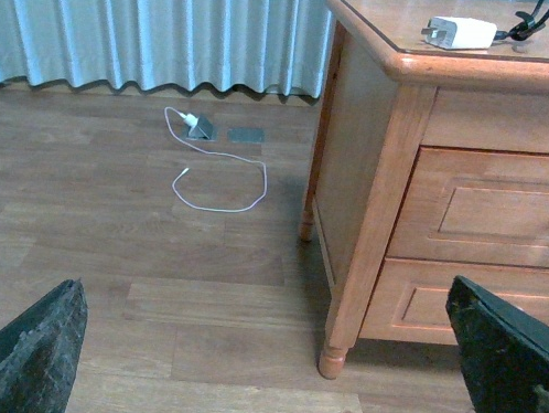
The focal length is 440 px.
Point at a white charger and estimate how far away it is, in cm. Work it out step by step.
Location: (445, 32)
Edges: (459, 18), (459, 49)
Size in the image = 49 - 18 = 31 px
True size ≈ 2.6 cm
Depth = focal length × true size / size in the image = 440 × 2.6 / 31 = 36.9 cm
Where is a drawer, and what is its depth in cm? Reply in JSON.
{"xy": [477, 208], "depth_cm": 48.1}
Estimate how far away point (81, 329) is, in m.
0.099
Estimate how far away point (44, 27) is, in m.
1.621
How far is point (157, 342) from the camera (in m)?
0.748
